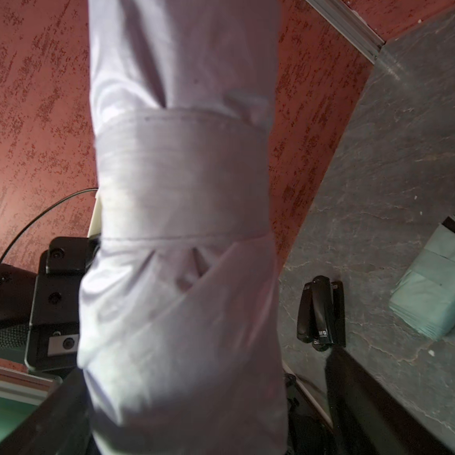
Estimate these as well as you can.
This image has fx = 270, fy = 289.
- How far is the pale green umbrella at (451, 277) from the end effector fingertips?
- ~34.3 centimeters.
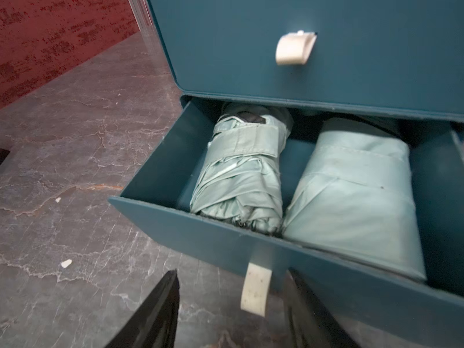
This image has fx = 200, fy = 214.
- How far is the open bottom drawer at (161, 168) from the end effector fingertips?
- ~9.9 centimeters.
